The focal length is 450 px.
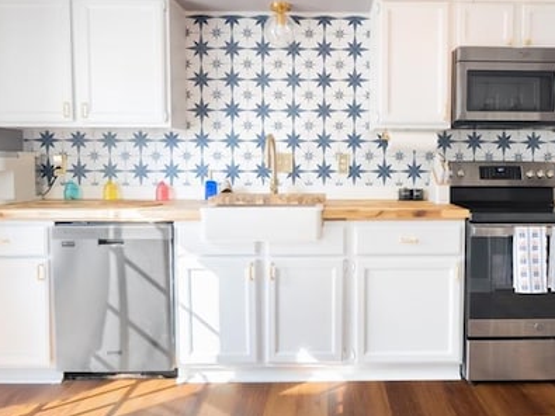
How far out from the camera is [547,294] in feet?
7.25

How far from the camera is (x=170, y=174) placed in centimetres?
307

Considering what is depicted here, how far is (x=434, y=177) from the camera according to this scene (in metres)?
2.67

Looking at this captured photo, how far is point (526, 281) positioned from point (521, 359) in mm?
427

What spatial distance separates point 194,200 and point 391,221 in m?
1.33

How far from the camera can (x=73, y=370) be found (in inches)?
102

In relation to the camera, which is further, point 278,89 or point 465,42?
point 278,89

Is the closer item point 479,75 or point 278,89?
point 479,75

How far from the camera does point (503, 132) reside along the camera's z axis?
2.77 m

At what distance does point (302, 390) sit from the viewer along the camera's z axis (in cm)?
240

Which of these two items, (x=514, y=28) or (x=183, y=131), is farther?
(x=183, y=131)

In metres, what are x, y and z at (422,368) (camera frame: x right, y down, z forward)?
(0.79, 0.87, 2.41)

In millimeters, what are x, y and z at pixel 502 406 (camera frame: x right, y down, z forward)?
(1082, 957, 2102)

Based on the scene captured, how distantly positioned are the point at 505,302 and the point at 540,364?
385 mm

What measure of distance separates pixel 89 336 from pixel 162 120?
3.99ft

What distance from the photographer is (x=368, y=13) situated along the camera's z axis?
9.14 ft

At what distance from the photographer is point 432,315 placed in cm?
233

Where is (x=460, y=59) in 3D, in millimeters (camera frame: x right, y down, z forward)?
(1012, -823, 2363)

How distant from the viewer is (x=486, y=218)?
2210mm

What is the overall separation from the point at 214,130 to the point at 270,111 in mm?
384

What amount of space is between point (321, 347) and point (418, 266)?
66 cm
